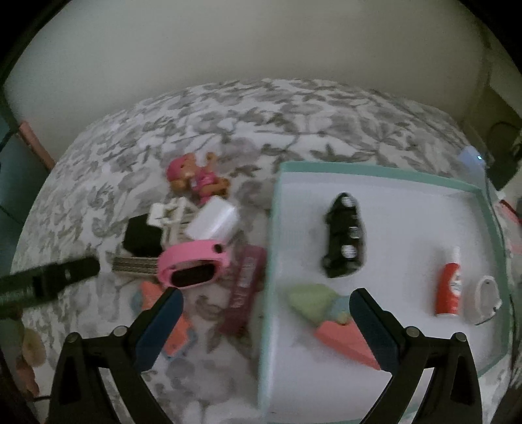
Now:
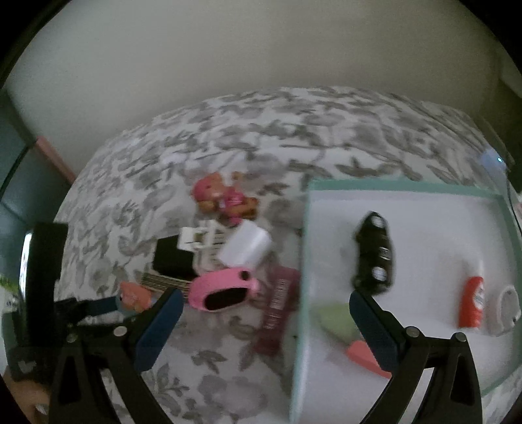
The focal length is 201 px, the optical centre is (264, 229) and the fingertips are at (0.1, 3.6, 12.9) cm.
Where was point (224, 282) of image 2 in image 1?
[191, 254]
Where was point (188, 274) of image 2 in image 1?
[157, 252]
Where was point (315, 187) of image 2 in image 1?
[287, 168]
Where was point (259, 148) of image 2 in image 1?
[235, 133]
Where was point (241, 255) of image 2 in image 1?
[209, 230]
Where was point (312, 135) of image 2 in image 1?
[288, 123]
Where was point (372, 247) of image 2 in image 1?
[342, 227]
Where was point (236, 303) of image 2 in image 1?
[204, 281]
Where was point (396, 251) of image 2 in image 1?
[366, 231]
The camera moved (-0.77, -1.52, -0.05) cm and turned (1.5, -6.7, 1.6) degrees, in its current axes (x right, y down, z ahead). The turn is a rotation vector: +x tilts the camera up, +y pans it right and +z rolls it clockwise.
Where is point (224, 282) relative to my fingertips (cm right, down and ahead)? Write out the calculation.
Same point in image 1: (191, 254)
Lens distortion: small
Corrected for the turn = (191, 254) rotated by (-1.5, 6.7, -1.6) degrees = (217, 260)
Parallax in y = 260 − 282 = -22 px
Pixels from centre = 260 − 229 = 31 px
Depth = (focal length × move down − pixels from centre × move ahead) ÷ parallax = (201 × (-1.52) − 31 × (-0.05)) ÷ (-22) = (-305.52 − (-1.55)) ÷ (-22) = -303.97 ÷ (-22) = 13.8 cm
Right of the camera = (x − centre x) × depth ÷ focal length = (224 − 264) × 13.8 ÷ 201 = -2.7 cm
Down from the camera = (y − centre y) × depth ÷ focal length = (282 − 229) × 13.8 ÷ 201 = 3.6 cm
Offset = (right, down, depth) − fingertips = (-2.7, 3.6, 13.8) − (0.1, 3.6, 12.9) = (-2.8, 0.0, 0.9) cm
Between the fingers? maybe
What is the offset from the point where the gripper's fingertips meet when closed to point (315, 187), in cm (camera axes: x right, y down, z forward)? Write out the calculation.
Same point in image 1: (287, 168)
Lens distortion: too large to triangulate
Estimated depth ≈ 19.0 cm
Right of the camera ≈ 5.1 cm
Down from the camera ≈ -4.2 cm
Offset = (right, down, depth) − fingertips = (5.1, -4.2, 19.0) − (0.1, 3.6, 12.9) = (5.0, -7.8, 6.1) cm
Between the fingers? no
